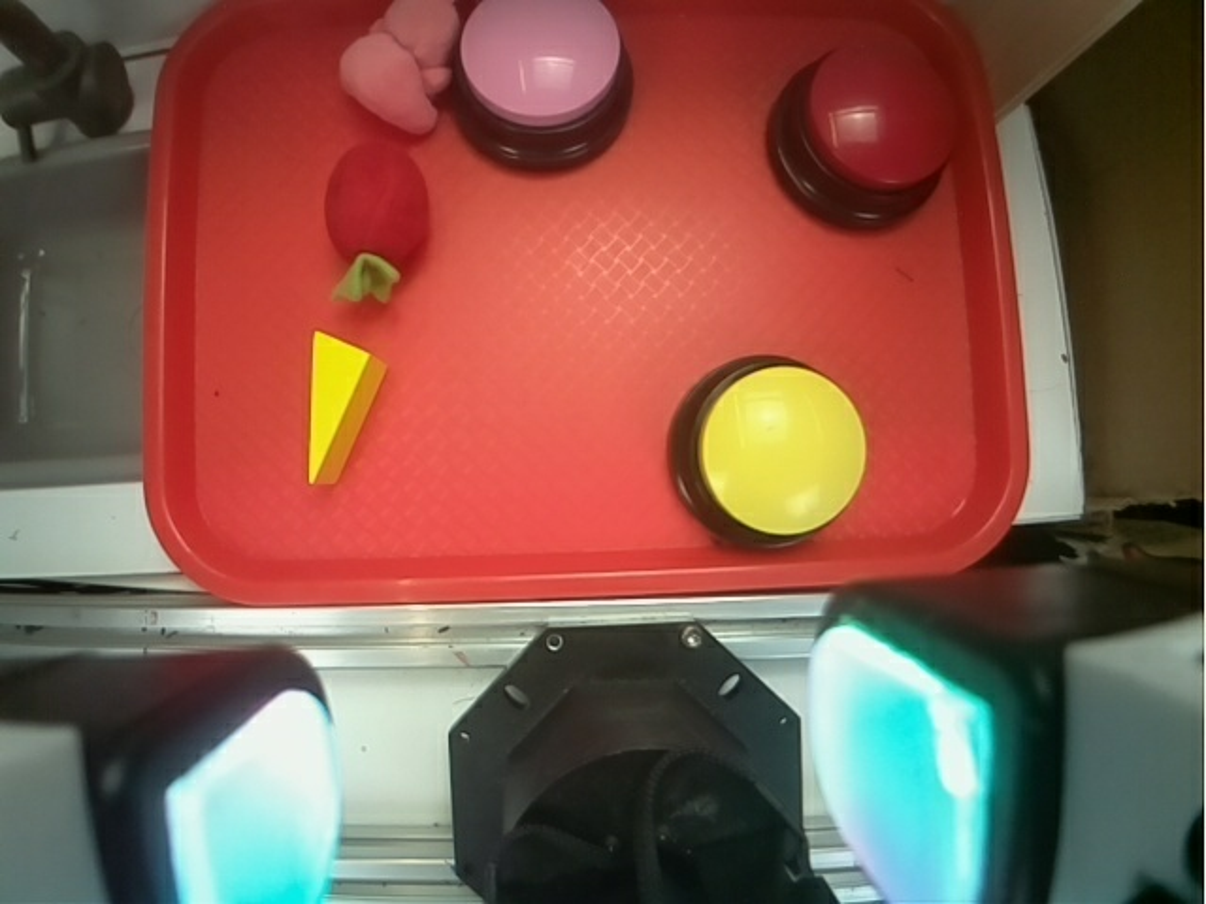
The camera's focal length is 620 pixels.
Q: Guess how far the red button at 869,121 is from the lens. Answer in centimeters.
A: 26.1cm
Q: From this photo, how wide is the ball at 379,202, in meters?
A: 0.042m
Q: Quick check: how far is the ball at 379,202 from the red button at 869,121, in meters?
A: 0.213m
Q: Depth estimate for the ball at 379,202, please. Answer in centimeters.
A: 24.6cm
